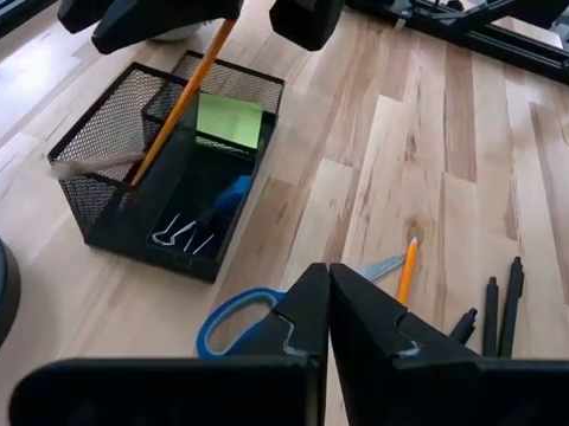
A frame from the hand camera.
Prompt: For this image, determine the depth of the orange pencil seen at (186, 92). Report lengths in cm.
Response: The camera is 25.8 centimetres from the orange pencil seen at (186, 92).

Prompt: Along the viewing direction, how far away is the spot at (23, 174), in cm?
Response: That's 32.2 centimetres.

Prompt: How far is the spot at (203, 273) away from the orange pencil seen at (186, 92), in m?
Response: Roughly 0.130 metres in a straight line.

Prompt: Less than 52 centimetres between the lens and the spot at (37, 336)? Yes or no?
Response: Yes.

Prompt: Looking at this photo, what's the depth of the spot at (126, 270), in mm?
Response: About 292 millimetres from the camera.

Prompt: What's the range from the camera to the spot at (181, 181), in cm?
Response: 32.0 centimetres, roughly.

